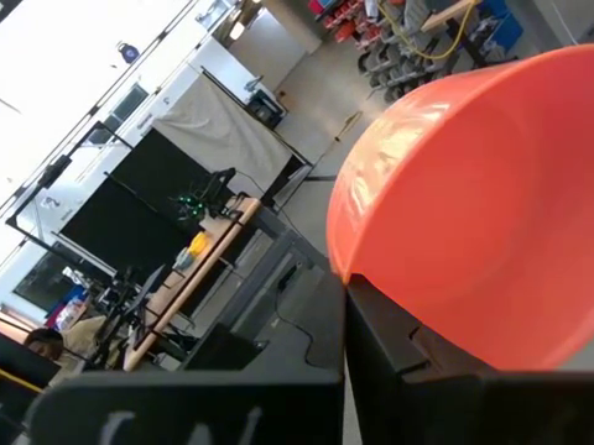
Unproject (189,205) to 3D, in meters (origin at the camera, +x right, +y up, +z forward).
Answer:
(-0.770, 0.120, 2.910)

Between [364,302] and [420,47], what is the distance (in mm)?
2916

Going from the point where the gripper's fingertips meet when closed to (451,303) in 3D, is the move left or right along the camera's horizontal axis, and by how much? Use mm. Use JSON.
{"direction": "right", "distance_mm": 51}

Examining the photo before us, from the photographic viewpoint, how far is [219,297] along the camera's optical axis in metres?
4.619

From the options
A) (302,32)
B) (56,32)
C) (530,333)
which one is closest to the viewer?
(530,333)

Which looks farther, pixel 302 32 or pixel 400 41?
pixel 302 32

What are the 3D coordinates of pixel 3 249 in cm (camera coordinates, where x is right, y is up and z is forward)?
(-311.6, -28.3, 429.5)

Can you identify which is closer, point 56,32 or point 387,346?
point 387,346

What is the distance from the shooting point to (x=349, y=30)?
3231 millimetres

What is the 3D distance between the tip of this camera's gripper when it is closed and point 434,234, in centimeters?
6.5

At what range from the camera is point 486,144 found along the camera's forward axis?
0.145m

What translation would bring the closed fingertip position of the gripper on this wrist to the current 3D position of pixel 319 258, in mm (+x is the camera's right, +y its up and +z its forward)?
(150, -239, 2725)

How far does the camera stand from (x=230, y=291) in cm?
445.9

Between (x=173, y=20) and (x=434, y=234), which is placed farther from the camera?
(x=173, y=20)

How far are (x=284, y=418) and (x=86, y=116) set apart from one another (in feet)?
16.937

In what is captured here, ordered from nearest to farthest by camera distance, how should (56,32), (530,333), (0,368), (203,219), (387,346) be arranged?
(387,346)
(530,333)
(0,368)
(203,219)
(56,32)

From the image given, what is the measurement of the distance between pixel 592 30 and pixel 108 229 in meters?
4.627

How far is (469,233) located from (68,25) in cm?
529.3

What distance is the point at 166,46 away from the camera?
485.5 centimetres

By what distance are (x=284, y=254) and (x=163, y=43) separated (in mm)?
3494

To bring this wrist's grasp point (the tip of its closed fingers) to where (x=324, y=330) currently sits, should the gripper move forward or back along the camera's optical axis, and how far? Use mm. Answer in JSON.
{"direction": "back", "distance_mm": 37}

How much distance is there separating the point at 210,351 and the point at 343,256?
7.708ft

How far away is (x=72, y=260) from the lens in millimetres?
4404

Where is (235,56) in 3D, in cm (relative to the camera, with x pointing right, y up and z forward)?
(-82.0, 223.1, 540.1)

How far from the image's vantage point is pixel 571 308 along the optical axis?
15.1 cm

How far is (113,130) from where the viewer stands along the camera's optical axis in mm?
4646

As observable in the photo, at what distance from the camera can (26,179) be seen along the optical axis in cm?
430.8
